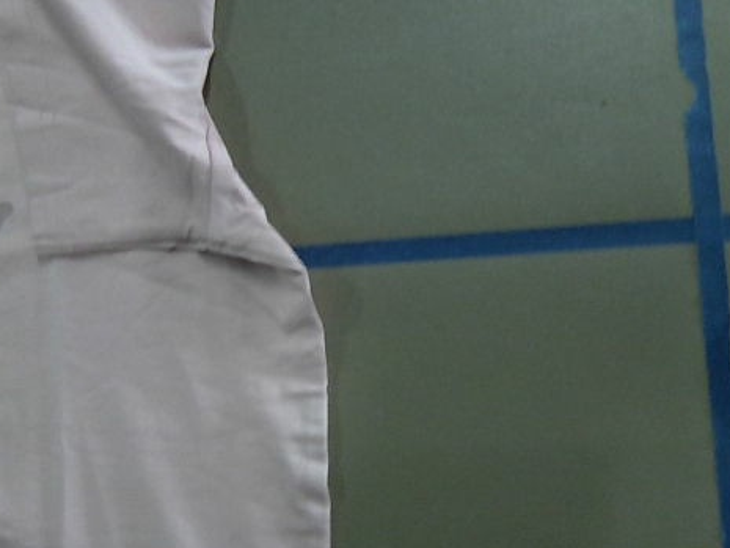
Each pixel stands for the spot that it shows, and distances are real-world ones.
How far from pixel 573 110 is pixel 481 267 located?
7.1 cm

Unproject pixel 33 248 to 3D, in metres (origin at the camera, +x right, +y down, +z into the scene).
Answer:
(-0.143, -0.011, 0.316)

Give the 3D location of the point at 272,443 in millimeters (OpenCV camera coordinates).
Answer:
(-37, 68, 293)

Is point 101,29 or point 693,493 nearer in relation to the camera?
point 693,493

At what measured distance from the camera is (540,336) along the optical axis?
27.7cm

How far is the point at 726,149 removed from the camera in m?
0.268

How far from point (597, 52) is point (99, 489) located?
26.8cm

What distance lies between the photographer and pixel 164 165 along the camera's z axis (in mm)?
300

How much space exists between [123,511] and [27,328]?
8.7cm

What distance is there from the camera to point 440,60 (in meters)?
0.291

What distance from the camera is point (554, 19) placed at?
283 millimetres

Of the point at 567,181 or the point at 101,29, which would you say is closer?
the point at 567,181

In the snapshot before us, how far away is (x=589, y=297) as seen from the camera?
0.900ft

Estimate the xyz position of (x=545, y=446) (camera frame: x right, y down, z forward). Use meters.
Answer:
(0.068, 0.065, 0.274)

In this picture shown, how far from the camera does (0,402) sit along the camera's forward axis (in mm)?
314

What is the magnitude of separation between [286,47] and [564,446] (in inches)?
7.68

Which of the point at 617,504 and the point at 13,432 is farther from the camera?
the point at 13,432

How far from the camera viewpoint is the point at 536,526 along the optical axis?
0.272 m

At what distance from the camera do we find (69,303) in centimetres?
31.3

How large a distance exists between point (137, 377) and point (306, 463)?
8.0cm
